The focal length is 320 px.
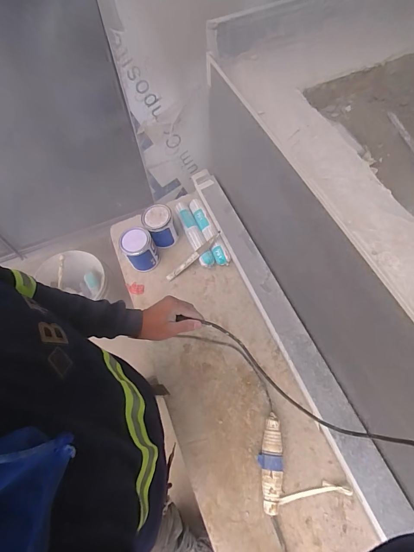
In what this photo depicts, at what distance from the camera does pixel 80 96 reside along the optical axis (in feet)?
3.85

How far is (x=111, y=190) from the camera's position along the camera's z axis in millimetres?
1426

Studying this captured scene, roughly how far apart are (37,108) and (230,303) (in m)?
1.12

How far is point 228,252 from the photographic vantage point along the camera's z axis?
40.48 inches

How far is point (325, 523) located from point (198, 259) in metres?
0.75

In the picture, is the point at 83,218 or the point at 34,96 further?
the point at 83,218

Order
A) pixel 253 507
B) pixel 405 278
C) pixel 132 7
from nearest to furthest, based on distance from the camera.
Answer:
pixel 405 278
pixel 253 507
pixel 132 7

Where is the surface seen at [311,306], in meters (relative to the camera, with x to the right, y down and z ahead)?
(0.283, 0.084, 0.860)

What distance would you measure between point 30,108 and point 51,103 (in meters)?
0.11

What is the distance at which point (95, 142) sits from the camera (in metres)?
1.30

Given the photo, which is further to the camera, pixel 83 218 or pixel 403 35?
pixel 83 218

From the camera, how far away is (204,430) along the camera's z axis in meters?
0.85

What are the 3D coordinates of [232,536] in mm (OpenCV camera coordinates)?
(60, 607, 741)

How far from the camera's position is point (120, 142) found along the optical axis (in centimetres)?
123.8

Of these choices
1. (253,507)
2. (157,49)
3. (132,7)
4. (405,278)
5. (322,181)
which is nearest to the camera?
(405,278)

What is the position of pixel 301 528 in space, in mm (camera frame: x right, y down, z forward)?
(216, 577, 727)

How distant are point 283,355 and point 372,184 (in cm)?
48.3

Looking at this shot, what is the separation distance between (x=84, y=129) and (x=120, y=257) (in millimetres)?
569

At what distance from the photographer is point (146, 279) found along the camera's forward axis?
107.8 cm

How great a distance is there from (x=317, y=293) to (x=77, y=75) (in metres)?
1.08

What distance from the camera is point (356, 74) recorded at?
845mm

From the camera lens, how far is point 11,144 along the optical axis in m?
1.40
